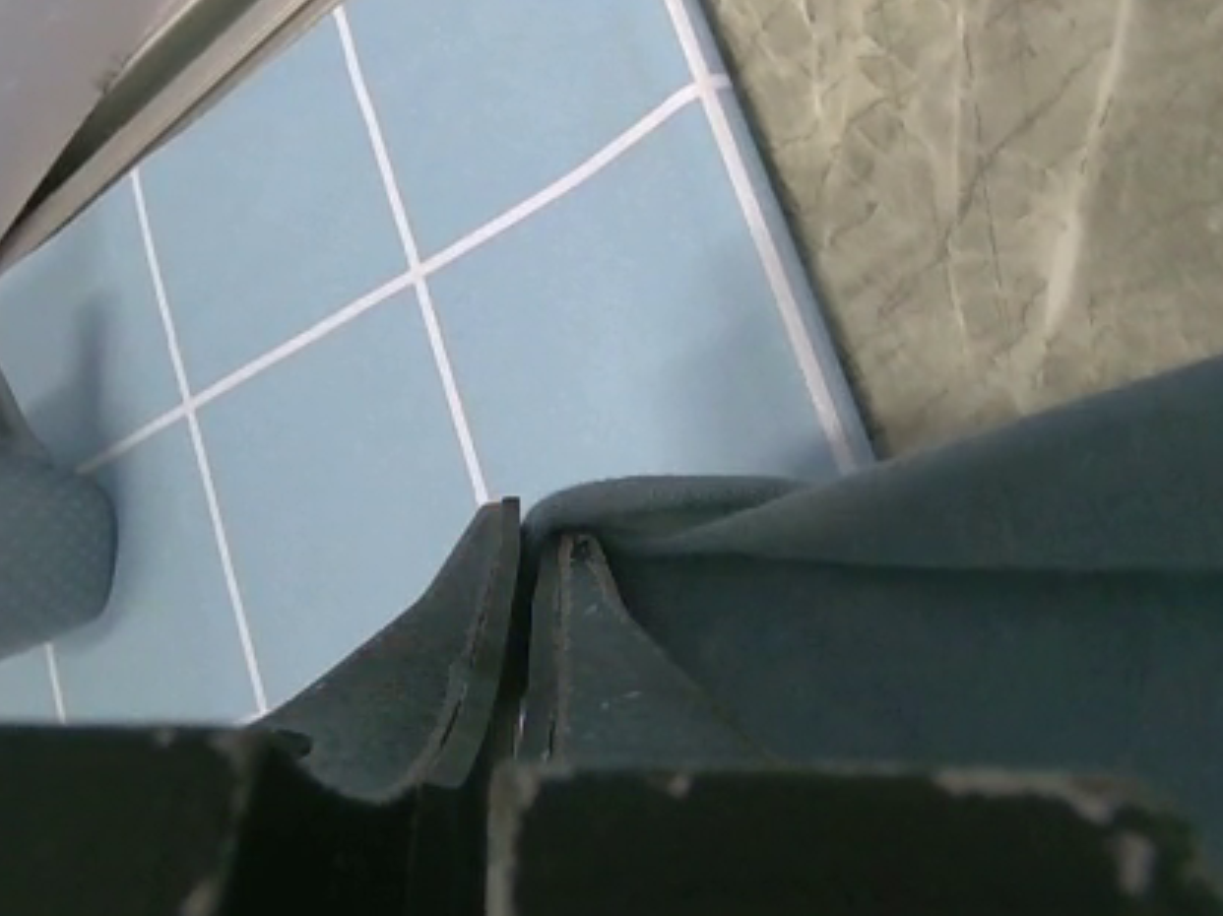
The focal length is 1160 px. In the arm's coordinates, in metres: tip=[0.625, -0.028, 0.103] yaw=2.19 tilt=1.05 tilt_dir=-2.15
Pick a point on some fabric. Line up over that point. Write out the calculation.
Fabric: pixel (1126, 571)
Spot straight below the gripper: (783, 522)
Error right in the image ≈ 0.057 m
Error up in the image ≈ -0.006 m
Image right, in the arm's axes = (cos(yaw), sin(yaw)) = (cos(2.19), sin(2.19)) = (-0.580, 0.814)
Image up, in the arm's axes = (-sin(yaw), cos(yaw)) = (-0.814, -0.580)
Move = error right × image right + error up × image up = 0.057 × (-0.580, 0.814) + (-0.006) × (-0.814, -0.580) = (-0.028, 0.050) m
Goal = tip + move = (0.625, -0.028) + (-0.028, 0.050) = (0.597, 0.022) m
Length of the move = √((-0.028)² + 0.050²) = 0.057 m
Lined up to begin with (within 0.02 m)? 0.057 ≥ 0.02, so no
